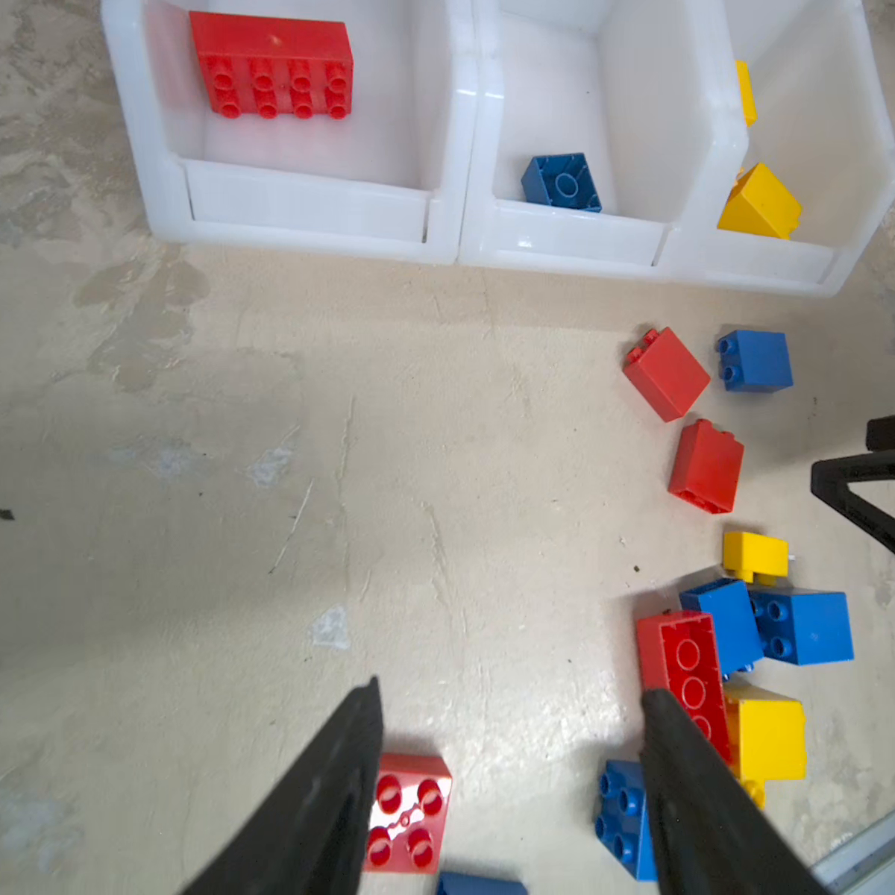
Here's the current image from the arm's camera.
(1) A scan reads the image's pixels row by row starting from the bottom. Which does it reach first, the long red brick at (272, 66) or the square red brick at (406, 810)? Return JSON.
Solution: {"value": "the square red brick"}
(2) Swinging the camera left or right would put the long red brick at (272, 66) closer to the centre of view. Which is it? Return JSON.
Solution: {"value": "left"}
